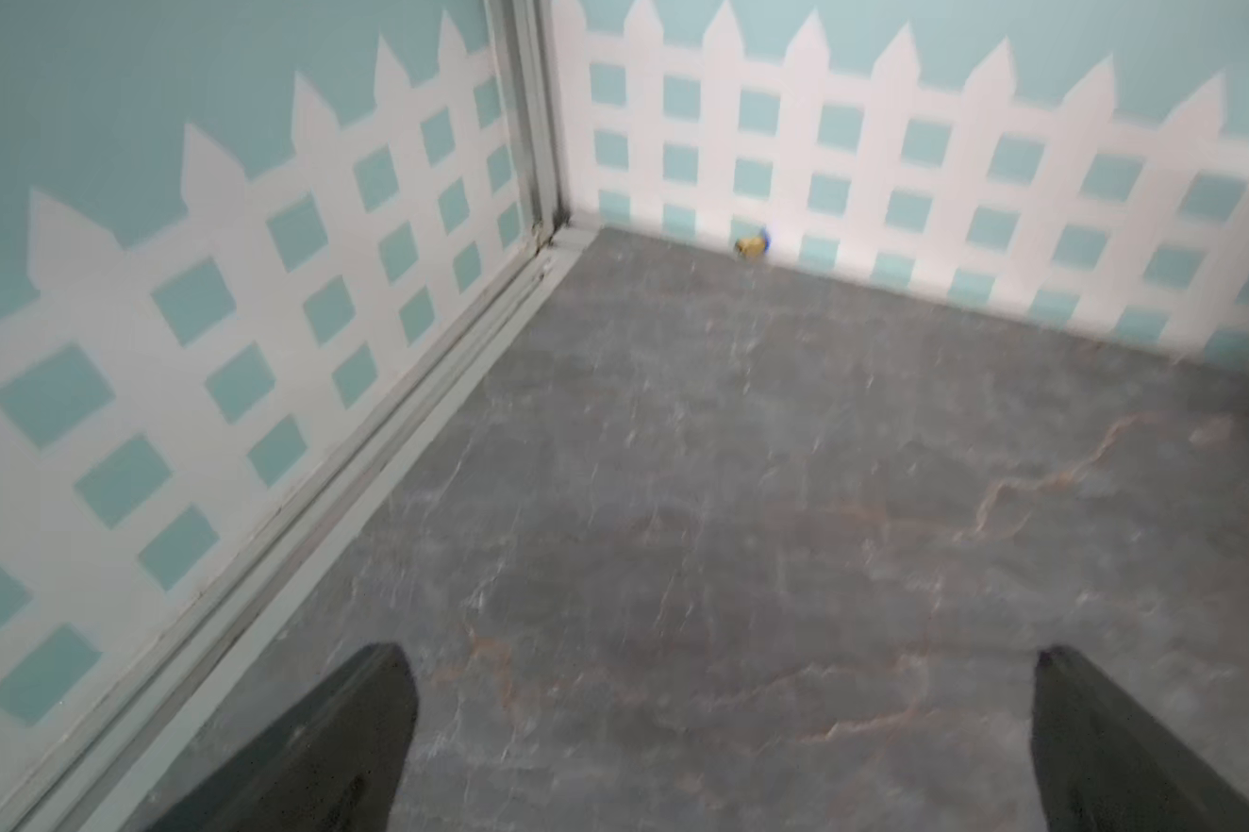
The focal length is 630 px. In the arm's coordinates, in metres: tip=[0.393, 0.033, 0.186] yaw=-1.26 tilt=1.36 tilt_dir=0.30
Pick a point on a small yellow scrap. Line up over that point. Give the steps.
Small yellow scrap: pixel (753, 244)
Spot straight below the gripper: below the picture
Offset right in the picture ≈ 0.045 m
Offset up in the picture ≈ 0.392 m
Picture right, in the arm's axes = (cos(yaw), sin(yaw)) = (cos(-1.26), sin(-1.26)) = (0.306, -0.952)
Picture up, in the arm's axes = (-sin(yaw), cos(yaw)) = (0.952, 0.306)
Move = offset right · picture right + offset up · picture up = 0.045 · (0.306, -0.952) + 0.392 · (0.952, 0.306) = (0.387, 0.077) m
New position = tip + move = (0.393, 0.033) + (0.387, 0.077) = (0.780, 0.110) m
Length of the move = √(0.387² + 0.077²) = 0.395 m
Already lined up (within 0.02 m)? 0.395 ≥ 0.02, so no
